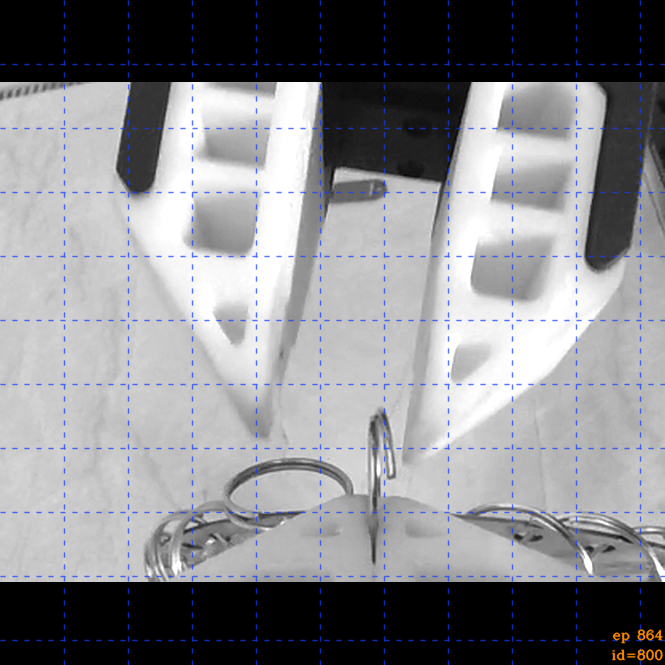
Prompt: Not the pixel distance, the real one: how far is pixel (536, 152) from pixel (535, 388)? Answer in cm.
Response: 27.7 centimetres

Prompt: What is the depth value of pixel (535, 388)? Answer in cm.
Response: 34.2 centimetres

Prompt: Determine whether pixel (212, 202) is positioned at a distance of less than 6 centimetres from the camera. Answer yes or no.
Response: no

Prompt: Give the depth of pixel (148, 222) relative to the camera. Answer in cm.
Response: 8.8 centimetres

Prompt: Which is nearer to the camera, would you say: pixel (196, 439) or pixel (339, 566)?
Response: pixel (339, 566)

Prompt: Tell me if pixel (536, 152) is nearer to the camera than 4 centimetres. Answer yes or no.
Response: no

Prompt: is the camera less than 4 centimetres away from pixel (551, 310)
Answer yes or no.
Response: no

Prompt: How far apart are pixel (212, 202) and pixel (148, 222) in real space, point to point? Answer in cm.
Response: 0.9 centimetres

